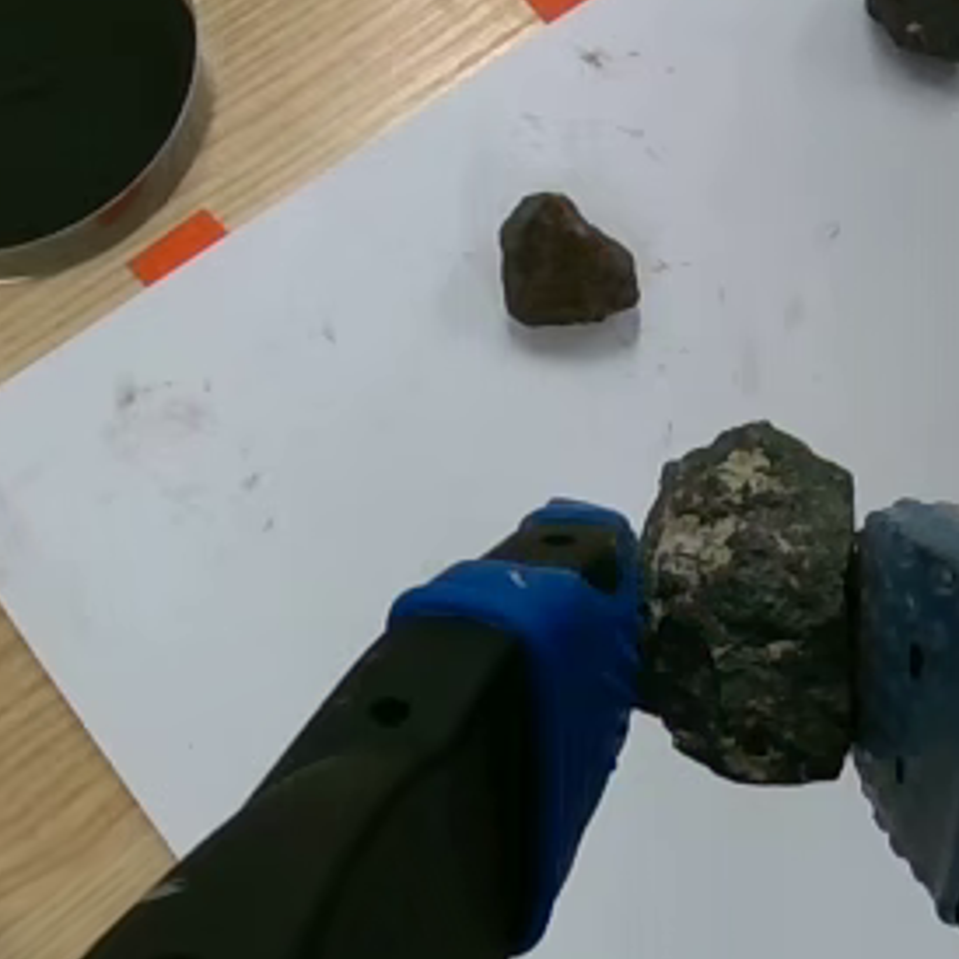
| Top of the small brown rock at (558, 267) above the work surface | 1.8 centimetres |
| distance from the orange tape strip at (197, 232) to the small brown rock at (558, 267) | 7.7 centimetres |
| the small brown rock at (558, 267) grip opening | 2.5 centimetres |
